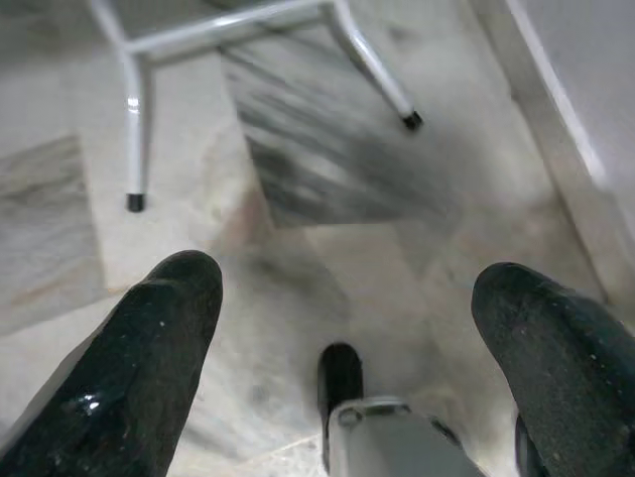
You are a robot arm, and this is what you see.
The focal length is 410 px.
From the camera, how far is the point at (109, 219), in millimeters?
690

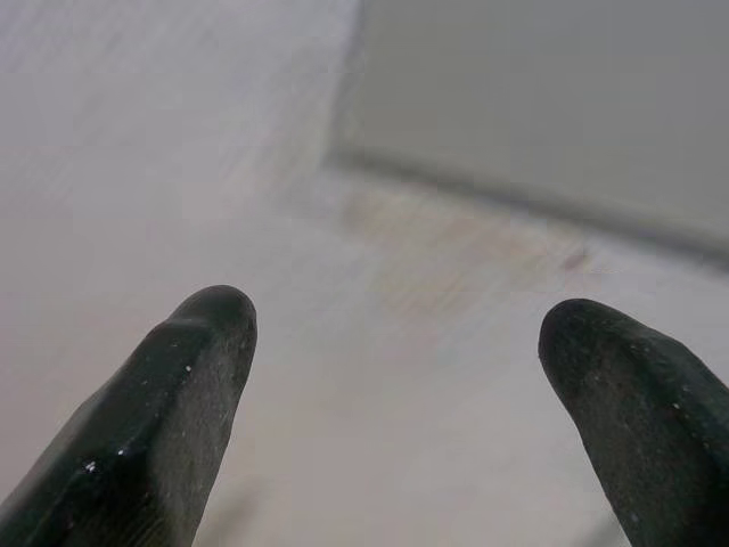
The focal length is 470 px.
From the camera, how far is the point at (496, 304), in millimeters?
185

